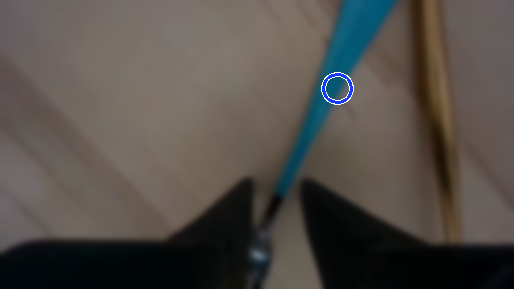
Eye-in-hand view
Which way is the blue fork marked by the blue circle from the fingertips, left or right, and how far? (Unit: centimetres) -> right by 2.0 cm
